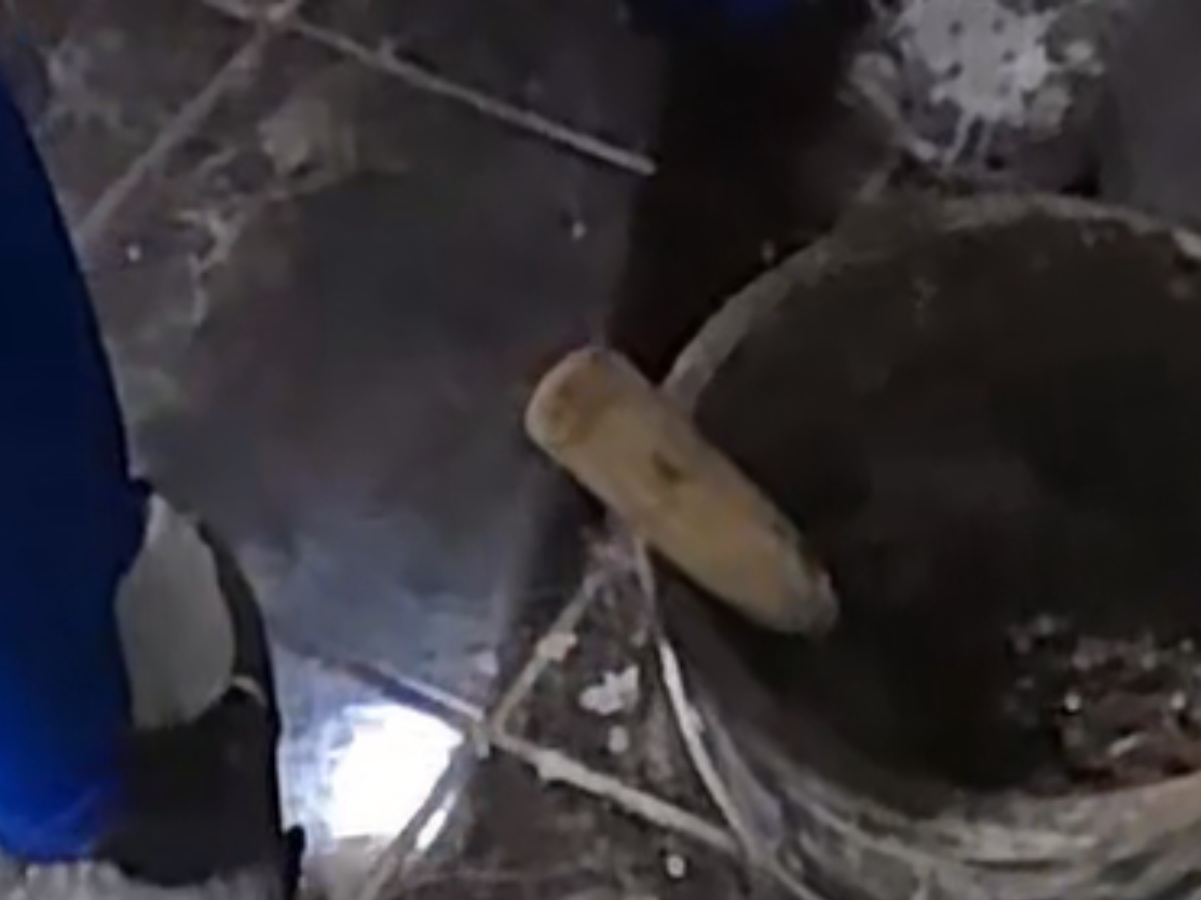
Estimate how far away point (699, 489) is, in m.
0.707
